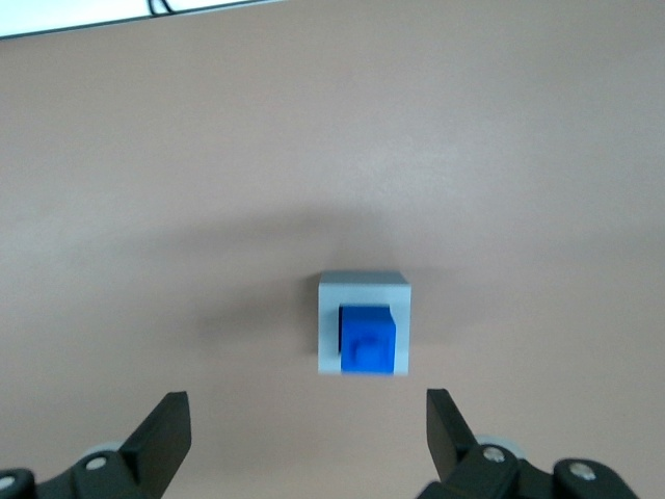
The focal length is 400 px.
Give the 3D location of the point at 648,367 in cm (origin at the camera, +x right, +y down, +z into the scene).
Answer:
(38.2, 14.4, 48.6)

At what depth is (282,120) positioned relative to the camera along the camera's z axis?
46.2 centimetres

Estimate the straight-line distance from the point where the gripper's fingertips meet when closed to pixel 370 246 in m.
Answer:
0.331

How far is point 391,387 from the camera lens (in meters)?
0.493

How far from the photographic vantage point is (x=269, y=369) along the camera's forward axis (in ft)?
1.615

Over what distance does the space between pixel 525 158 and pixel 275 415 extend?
43.2 centimetres

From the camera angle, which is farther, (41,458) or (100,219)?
(41,458)

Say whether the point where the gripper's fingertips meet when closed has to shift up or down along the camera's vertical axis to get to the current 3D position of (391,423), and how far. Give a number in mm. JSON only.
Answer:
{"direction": "down", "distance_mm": 163}

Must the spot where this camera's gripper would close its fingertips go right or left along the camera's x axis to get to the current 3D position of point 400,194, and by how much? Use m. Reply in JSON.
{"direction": "right", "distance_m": 0.084}

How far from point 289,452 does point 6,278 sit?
0.409m

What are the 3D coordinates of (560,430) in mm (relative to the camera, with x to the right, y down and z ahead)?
(279, 226, 496)

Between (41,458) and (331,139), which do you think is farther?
(41,458)

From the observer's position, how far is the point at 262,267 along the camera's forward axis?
0.480 m

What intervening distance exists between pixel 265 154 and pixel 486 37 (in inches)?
11.19

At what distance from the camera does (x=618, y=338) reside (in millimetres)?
483

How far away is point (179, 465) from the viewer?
0.128 meters

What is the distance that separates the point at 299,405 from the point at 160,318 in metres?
0.202

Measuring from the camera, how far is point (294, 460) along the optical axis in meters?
0.504

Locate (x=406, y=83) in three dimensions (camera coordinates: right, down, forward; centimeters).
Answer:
(8.0, -19.0, 45.6)

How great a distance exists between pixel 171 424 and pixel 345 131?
394 millimetres

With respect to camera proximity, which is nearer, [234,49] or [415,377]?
[234,49]

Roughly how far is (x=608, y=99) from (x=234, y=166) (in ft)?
1.438

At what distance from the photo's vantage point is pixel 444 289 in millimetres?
481

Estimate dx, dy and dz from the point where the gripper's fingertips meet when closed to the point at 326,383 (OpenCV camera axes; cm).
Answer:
(-0.3, 11.1, 33.8)

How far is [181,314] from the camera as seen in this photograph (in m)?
0.487
